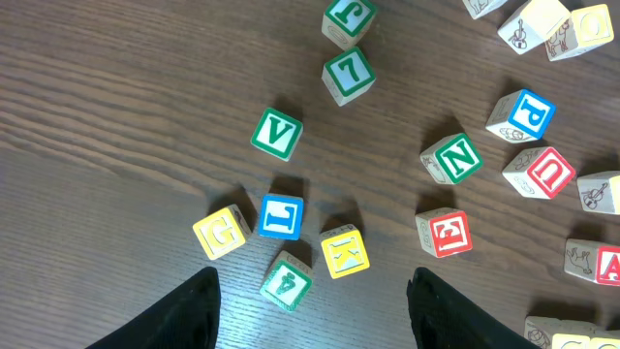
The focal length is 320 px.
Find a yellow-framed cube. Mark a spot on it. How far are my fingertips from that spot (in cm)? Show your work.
Where the fingertips would meet: at (309, 286), depth ≈ 9.5 cm
Yellow-framed cube: at (345, 253), depth ≈ 23.4 cm
Forward = object depth − fingertip depth = 23.4 − 9.5 = 13.9 cm
Right of the fingertips ≈ 2.5 cm
Down from the fingertips ≈ 2.5 cm
Distance = √(forward² + right² + down²) = √(13.9² + 2.5² + 2.5²) = 14.3 cm
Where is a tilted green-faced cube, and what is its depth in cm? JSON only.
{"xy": [287, 284], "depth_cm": 23.3}
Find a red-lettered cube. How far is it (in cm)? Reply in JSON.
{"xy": [446, 233], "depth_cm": 23.7}
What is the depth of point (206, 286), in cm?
8.5
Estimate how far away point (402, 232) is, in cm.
26.6
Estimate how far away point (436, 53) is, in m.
0.269
